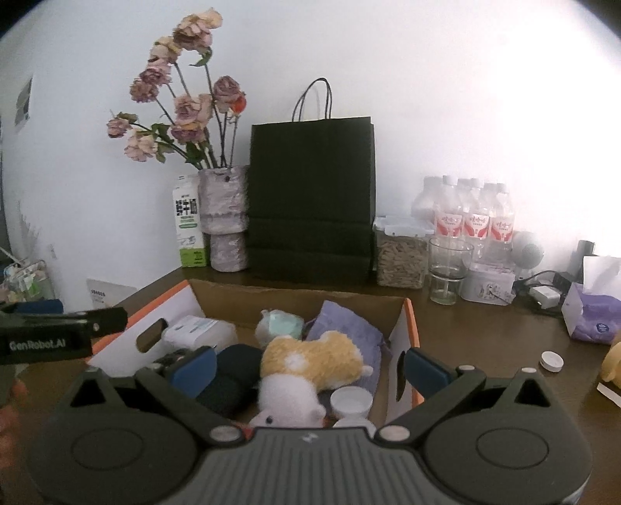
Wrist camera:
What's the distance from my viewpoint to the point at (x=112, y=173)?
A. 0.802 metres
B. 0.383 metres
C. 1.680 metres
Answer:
A.
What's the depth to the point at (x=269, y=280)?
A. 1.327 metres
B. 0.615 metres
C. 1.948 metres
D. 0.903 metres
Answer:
B.
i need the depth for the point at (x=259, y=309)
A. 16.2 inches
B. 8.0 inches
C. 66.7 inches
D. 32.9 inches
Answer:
A.
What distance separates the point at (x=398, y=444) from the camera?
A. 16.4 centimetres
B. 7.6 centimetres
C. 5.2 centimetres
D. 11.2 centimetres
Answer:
C.
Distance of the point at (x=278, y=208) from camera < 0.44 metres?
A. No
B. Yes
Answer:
A.
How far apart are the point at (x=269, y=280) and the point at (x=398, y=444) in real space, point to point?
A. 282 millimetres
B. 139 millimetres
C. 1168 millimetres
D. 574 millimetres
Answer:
D.
